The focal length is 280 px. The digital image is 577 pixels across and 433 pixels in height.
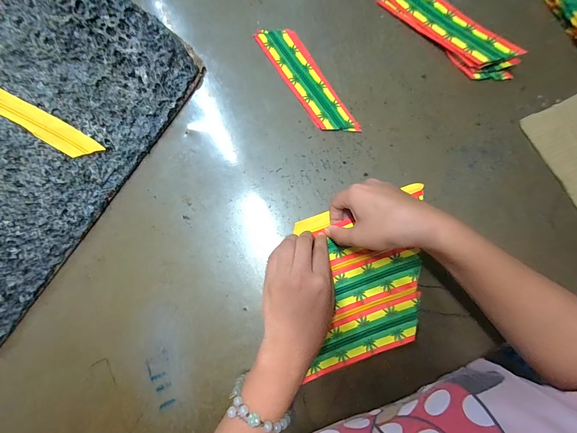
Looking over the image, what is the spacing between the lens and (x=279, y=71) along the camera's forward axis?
0.386 metres

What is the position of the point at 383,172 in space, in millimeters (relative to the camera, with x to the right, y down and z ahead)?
(121, -56, 359)

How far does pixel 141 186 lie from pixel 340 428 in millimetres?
334

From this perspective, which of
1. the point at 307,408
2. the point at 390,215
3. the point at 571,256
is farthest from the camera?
the point at 571,256

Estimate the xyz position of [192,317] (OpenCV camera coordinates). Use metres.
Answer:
(-0.110, 0.116, 0.324)

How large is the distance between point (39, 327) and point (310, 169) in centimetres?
36.4

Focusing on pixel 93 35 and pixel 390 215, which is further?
pixel 93 35

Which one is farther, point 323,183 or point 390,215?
point 323,183

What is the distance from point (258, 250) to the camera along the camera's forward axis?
33.8 cm

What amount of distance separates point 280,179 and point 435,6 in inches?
12.96

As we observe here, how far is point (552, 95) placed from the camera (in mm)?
387

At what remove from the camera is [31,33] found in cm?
32.5

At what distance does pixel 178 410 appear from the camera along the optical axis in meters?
0.306

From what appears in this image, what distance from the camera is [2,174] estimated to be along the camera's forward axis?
1.024 ft

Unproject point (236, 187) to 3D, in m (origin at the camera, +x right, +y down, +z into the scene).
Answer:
(-0.065, -0.036, 0.355)

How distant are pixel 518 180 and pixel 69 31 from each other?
22.59 inches

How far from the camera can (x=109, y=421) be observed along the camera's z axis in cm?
30.7

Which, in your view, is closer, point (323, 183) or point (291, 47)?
point (323, 183)

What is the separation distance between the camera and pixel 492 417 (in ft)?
0.616

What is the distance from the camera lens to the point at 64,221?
1.078 ft

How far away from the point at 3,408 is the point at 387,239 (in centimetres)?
44.9

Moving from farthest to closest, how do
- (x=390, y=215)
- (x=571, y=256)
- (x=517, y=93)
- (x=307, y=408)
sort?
1. (x=517, y=93)
2. (x=571, y=256)
3. (x=307, y=408)
4. (x=390, y=215)

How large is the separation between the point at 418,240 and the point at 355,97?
22.3cm
